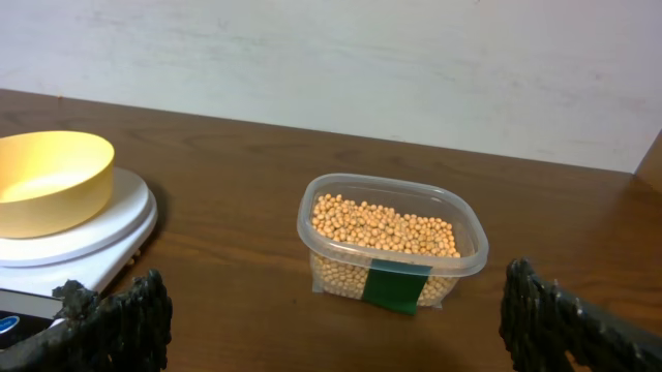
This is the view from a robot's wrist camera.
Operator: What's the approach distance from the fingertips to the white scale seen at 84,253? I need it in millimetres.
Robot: 149 millimetres.
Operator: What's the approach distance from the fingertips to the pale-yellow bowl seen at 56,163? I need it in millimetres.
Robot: 228 millimetres.
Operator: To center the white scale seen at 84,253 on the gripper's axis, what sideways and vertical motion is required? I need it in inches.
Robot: Left: 8 inches, then down: 4 inches.
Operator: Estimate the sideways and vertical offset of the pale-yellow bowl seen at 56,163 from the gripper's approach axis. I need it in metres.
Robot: Left: 0.27 metres, then down: 0.05 metres.
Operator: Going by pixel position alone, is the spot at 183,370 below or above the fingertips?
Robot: Below.
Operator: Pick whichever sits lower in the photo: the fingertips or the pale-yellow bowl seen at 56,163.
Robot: The fingertips.
